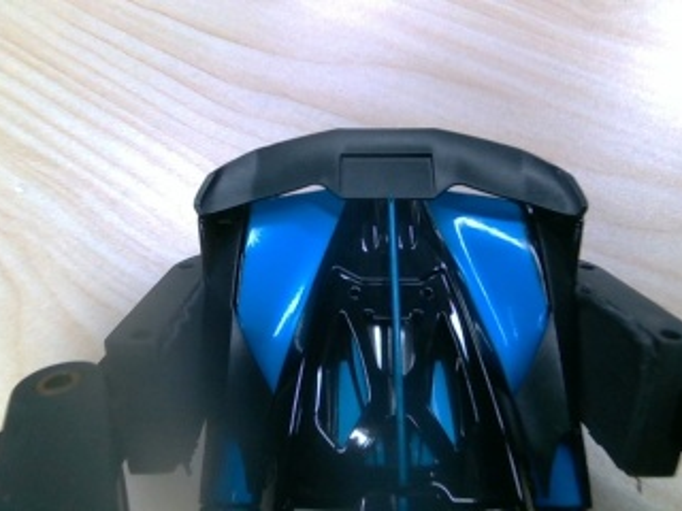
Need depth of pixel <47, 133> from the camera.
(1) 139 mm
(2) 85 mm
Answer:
(1)
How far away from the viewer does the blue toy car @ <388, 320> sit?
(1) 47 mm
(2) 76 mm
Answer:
(2)
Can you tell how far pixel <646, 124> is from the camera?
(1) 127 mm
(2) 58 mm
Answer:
(1)
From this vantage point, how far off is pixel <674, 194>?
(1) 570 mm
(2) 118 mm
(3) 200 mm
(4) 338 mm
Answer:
(2)
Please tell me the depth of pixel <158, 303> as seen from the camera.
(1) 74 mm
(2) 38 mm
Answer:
(1)
